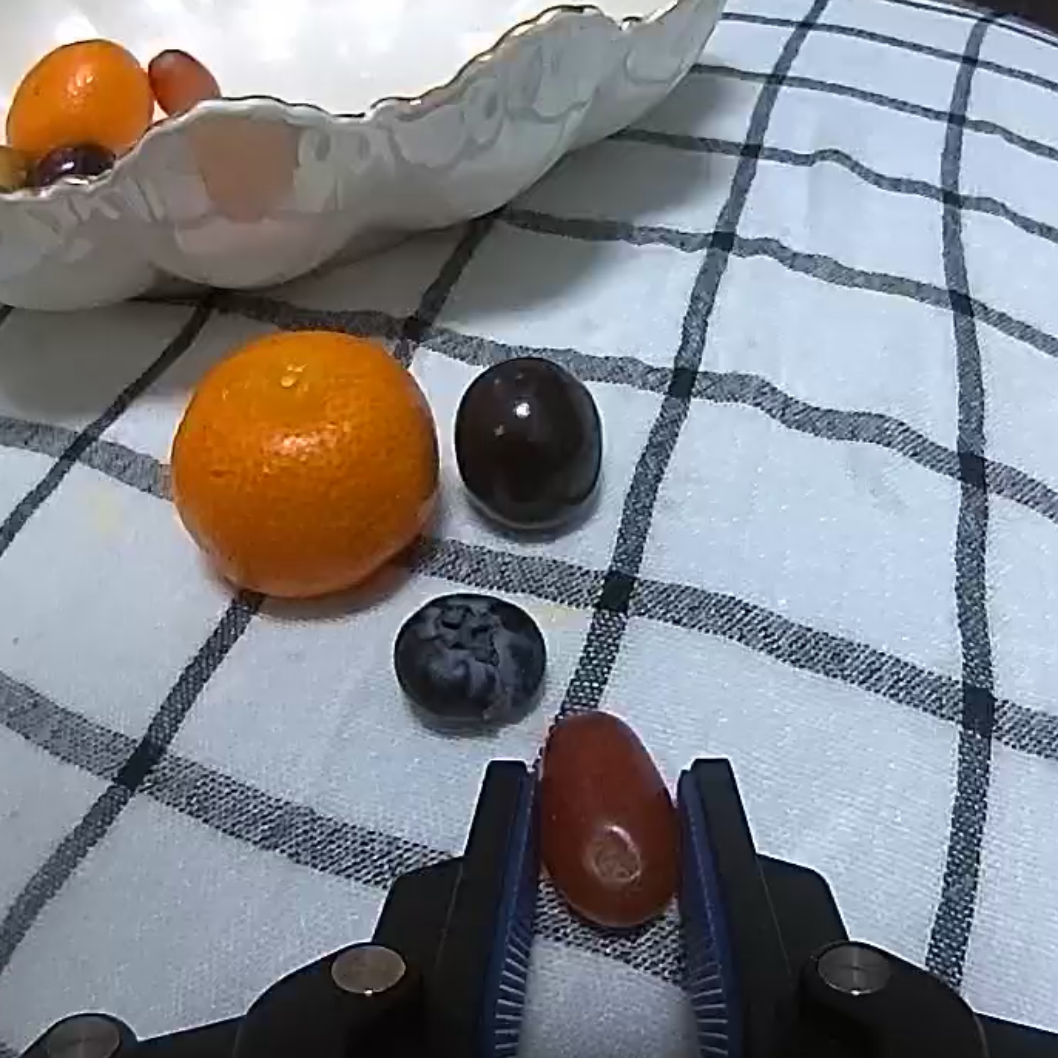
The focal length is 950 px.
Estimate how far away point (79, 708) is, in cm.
13.8
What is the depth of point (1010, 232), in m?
0.224
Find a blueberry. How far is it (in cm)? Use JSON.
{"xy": [471, 654], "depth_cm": 13.3}
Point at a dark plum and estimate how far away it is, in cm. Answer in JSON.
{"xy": [528, 446], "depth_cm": 15.2}
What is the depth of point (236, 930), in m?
0.116
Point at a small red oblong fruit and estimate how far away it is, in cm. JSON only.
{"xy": [609, 824], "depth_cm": 11.3}
